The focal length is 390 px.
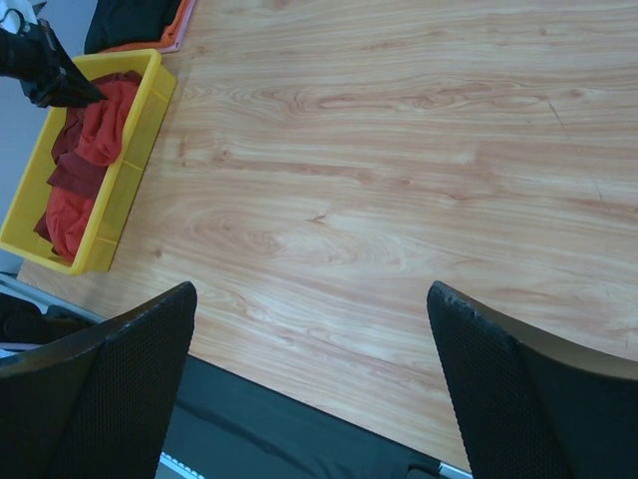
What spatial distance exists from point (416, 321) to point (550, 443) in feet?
1.060

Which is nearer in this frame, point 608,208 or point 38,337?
point 608,208

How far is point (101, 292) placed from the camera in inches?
23.91

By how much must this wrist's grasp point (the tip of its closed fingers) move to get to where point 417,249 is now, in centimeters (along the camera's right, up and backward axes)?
(10.8, 0.8, -25.6)

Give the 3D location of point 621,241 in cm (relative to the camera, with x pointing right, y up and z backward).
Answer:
(26.4, -0.4, -32.8)

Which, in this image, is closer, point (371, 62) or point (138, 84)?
point (371, 62)

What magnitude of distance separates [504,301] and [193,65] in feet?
1.957

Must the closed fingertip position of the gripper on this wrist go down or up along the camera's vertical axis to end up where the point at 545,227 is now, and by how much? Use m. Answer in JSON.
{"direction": "up", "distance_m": 0.030}

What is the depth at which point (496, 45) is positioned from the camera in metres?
0.422

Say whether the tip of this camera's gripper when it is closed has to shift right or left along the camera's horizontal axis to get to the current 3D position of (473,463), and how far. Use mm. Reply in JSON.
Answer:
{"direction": "right", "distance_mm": 46}

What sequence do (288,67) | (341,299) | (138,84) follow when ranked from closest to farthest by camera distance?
1. (341,299)
2. (288,67)
3. (138,84)

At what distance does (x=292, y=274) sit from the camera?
1.518 feet

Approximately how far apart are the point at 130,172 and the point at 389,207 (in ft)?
1.373

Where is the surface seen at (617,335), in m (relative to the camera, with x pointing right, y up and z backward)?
(0.249, -0.080, -0.313)

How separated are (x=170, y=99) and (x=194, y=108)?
0.066 meters

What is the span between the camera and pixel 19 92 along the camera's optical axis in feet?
2.361

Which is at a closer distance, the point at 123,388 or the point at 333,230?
the point at 123,388

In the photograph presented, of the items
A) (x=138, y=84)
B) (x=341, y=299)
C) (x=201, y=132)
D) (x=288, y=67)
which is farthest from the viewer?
(x=138, y=84)

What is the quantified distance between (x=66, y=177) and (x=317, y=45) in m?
0.425

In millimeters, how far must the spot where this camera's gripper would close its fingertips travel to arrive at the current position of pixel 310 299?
300

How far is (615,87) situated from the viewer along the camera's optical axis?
360 mm

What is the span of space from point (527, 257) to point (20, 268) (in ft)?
2.921

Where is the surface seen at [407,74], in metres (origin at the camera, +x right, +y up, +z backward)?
(0.112, 0.197, -0.463)

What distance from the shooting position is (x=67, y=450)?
72 millimetres

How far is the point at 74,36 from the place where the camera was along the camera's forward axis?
782mm

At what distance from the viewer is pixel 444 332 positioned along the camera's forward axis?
0.430 feet

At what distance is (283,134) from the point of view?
52.4cm
